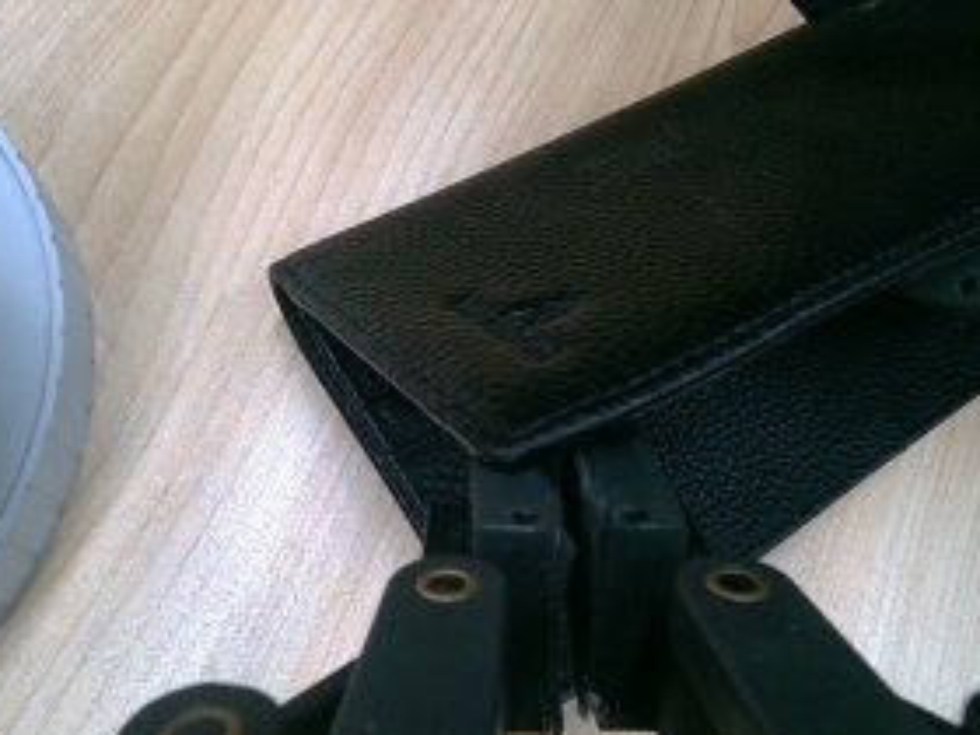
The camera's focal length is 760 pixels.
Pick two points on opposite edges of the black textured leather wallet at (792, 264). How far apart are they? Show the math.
Physical span ≈ 9.1 cm
Edge pixels: (707, 73), (881, 463)
Apparent span = √((881 - 707)² + (463 - 73)²) = 427 px
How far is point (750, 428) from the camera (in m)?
0.164
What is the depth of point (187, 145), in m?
0.172
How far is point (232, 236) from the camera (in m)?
0.166
